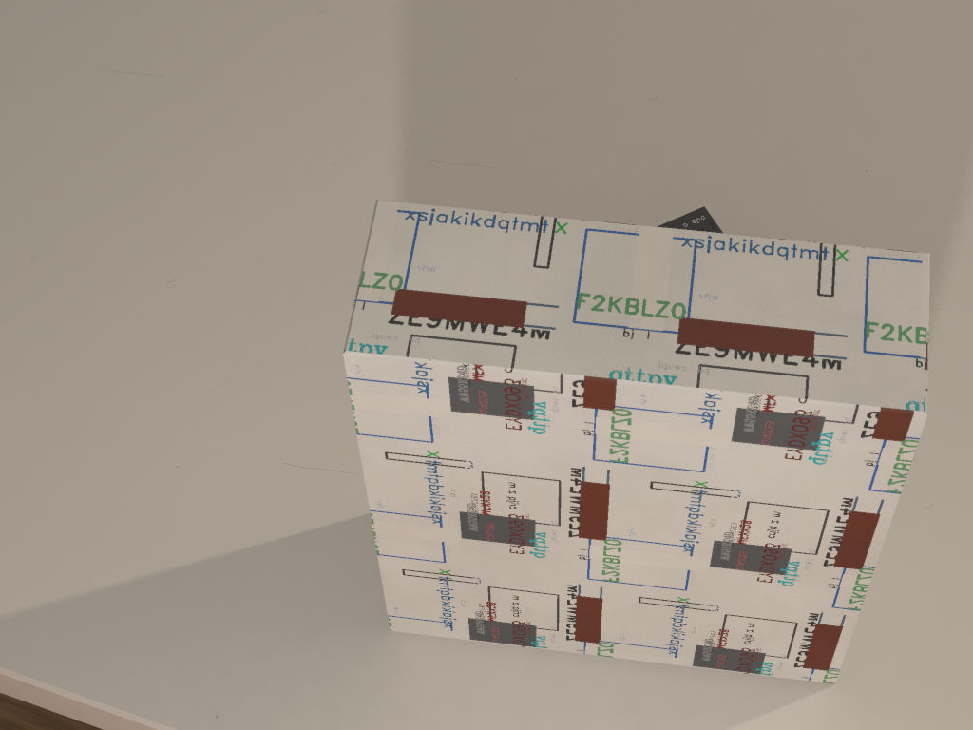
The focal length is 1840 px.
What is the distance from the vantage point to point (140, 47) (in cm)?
91.8

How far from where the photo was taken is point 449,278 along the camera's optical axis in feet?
1.911

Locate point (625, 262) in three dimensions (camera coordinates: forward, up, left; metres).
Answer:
(0.584, 0.032, -0.044)

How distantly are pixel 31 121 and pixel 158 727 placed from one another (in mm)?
323

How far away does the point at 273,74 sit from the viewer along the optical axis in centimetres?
90.6

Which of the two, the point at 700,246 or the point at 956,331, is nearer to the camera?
the point at 700,246

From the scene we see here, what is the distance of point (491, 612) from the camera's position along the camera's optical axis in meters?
0.716

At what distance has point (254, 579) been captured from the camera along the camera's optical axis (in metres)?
0.759

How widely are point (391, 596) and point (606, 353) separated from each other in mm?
192

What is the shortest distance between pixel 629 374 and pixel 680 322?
0.025 m

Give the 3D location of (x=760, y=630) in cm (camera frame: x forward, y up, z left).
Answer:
(69.5, -10.0, -10.4)

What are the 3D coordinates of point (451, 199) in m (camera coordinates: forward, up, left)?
(0.862, 0.078, 0.016)

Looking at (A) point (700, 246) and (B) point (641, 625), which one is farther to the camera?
(B) point (641, 625)

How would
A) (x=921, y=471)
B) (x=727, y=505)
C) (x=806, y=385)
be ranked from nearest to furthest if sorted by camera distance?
1. (x=806, y=385)
2. (x=727, y=505)
3. (x=921, y=471)

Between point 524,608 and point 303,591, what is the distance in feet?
0.332

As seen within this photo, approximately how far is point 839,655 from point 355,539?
8.02 inches

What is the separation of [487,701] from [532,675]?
2.1cm

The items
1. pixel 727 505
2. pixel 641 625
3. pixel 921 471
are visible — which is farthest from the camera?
pixel 921 471

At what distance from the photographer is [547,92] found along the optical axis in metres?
0.895

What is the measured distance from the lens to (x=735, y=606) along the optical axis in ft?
2.234

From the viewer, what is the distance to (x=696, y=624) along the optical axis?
69.9cm

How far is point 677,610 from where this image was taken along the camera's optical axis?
0.691 metres

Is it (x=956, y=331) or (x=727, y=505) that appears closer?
(x=727, y=505)
